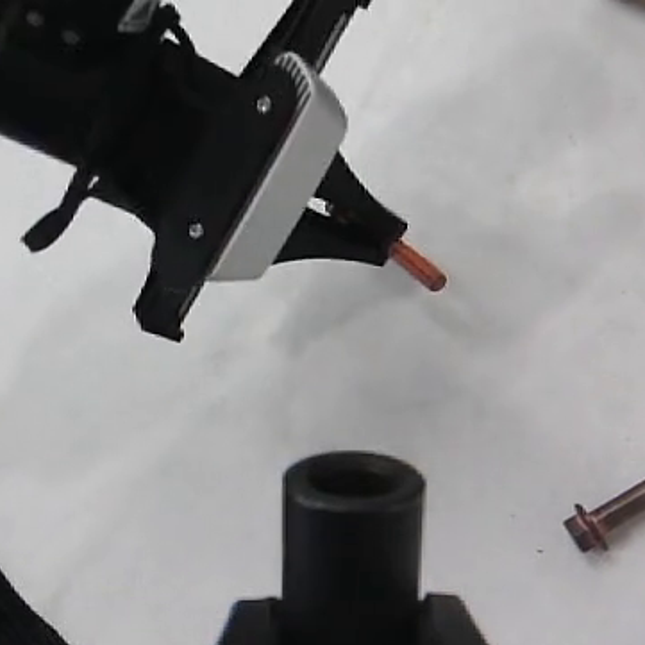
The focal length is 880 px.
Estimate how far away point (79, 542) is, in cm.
45.9
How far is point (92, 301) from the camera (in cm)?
52.4
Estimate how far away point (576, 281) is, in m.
0.395
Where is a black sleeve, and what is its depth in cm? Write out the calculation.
Pixel: (351, 572)
Opposite edges: (283, 599), (420, 601)
Apparent size = sqrt((420 - 283)^2 + (601 - 599)^2) = 137 px
True size ≈ 1.7 cm
Distance = focal length * true size / apparent size = 880 * 1.7 / 137 = 10.9 cm
